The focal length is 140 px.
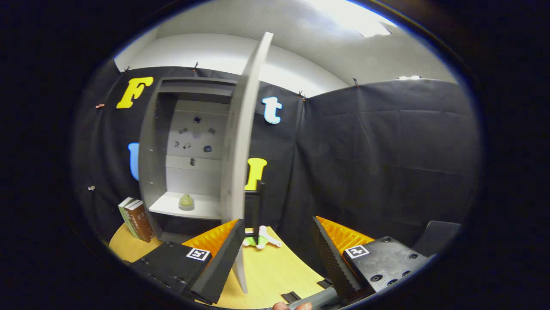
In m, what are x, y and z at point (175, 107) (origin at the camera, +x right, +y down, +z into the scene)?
(-0.588, -0.347, 0.589)

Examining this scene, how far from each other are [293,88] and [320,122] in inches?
22.13

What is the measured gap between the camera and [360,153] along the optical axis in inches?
27.26

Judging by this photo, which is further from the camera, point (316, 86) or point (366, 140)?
point (316, 86)

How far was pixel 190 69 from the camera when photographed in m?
0.684

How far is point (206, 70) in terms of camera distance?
2.483ft

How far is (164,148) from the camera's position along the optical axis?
0.563 meters

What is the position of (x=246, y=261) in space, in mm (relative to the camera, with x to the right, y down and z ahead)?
(-143, 516, 464)

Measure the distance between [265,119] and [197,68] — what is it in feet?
2.490

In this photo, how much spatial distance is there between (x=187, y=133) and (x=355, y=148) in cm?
95.8

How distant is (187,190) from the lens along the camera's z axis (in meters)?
0.668

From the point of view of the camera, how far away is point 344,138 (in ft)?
2.619

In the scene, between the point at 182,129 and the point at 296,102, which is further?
the point at 296,102

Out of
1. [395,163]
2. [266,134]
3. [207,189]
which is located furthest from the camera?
[266,134]

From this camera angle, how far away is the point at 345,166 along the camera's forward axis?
0.774m

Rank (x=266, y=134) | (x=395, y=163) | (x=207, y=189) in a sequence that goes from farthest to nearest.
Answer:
1. (x=266, y=134)
2. (x=207, y=189)
3. (x=395, y=163)

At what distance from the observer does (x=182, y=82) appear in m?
0.367

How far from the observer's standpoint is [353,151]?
73.5cm

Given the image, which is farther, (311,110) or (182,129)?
(311,110)

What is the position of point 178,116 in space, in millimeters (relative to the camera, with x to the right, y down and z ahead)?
(-569, -287, 616)

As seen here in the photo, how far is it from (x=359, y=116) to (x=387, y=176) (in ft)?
1.394

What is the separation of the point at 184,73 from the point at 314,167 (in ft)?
4.239

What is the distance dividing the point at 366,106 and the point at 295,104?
0.642m
